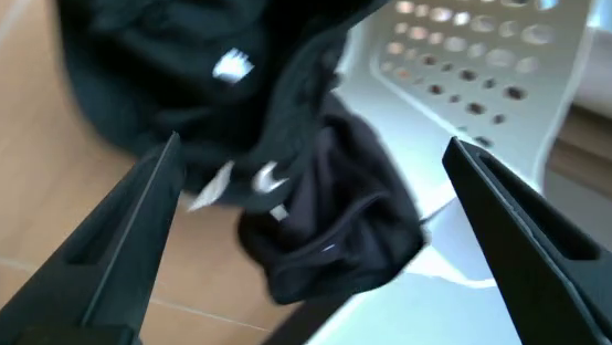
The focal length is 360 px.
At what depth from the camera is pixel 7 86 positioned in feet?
1.33

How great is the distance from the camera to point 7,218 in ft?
1.51

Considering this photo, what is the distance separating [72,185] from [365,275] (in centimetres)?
42.4

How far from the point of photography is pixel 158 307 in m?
0.69

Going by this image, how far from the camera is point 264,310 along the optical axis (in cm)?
88.4

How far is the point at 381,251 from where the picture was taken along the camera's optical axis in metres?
0.37

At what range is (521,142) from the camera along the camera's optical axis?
1.383 feet

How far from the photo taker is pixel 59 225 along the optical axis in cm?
50.4

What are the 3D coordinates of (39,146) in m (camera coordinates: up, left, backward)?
(0.034, 0.353, -0.449)

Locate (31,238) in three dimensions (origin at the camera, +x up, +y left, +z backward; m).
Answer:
(-0.095, 0.395, -0.489)

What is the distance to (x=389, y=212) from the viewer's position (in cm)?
36.8

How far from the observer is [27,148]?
44.3cm

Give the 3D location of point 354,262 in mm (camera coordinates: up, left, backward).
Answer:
(-88, -46, -353)
